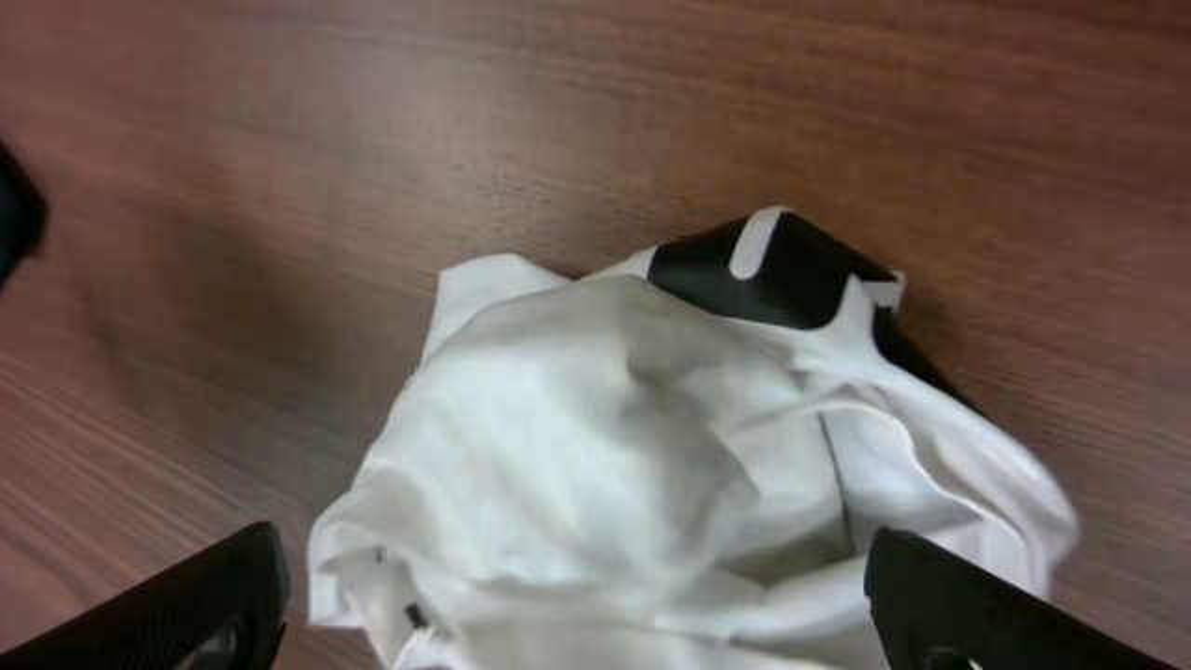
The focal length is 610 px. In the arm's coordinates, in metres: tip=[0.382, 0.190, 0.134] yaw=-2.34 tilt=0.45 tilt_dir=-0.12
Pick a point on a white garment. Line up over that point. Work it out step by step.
White garment: pixel (646, 458)
Where the gripper would land: (696, 395)
Gap right in the picture ≈ -0.005 m
Gap up in the picture ≈ -0.005 m
Picture right, in the arm's axes = (cos(yaw), sin(yaw)) = (cos(-2.34), sin(-2.34)) = (-0.696, -0.718)
Picture up, in the arm's axes = (-sin(yaw), cos(yaw)) = (0.718, -0.696)
Move = gap right × picture right + gap up × picture up = -0.005 × (-0.696, -0.718) + (-0.005) × (0.718, -0.696) = (0.000, 0.007) m
Goal = tip + move = (0.382, 0.190) + (0.000, 0.007) = (0.382, 0.197) m
Distance to move = √(0.000² + 0.007²) = 0.007 m
Lined up to begin with (within 0.02 m)? 0.007 < 0.02, so yes
